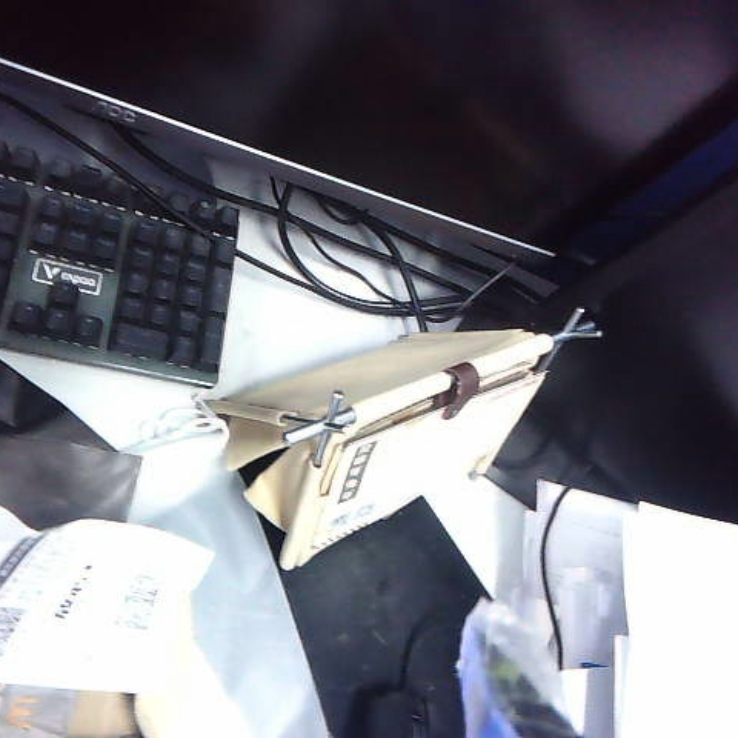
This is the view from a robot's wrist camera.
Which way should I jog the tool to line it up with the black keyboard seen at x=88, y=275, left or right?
left
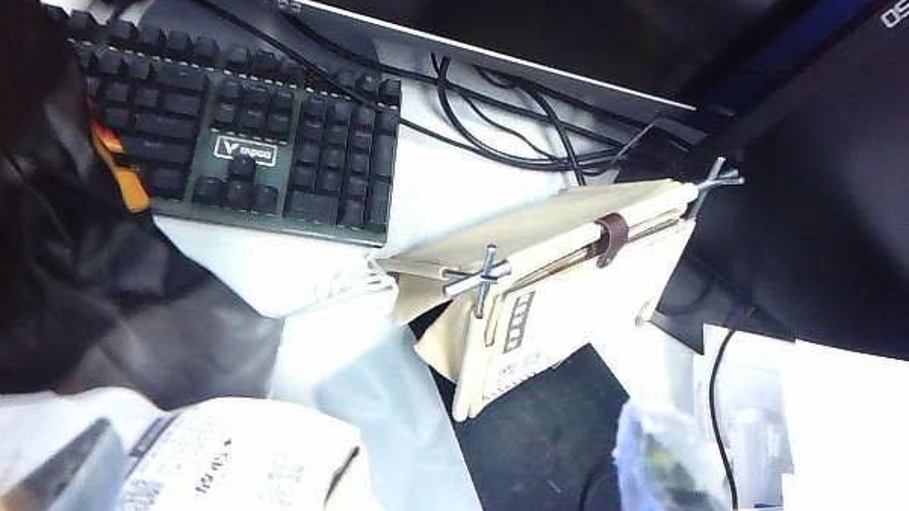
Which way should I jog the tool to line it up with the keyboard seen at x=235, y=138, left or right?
left
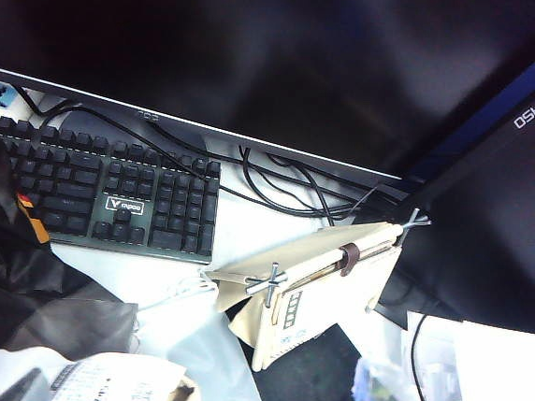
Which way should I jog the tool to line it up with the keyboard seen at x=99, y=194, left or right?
left
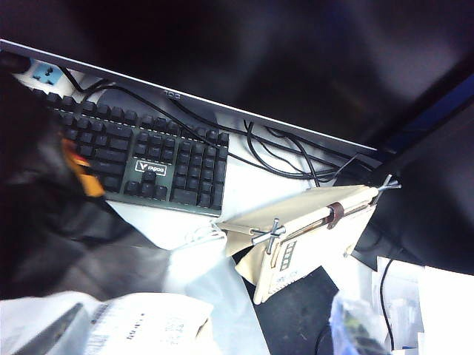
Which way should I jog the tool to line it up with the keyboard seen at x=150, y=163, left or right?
left
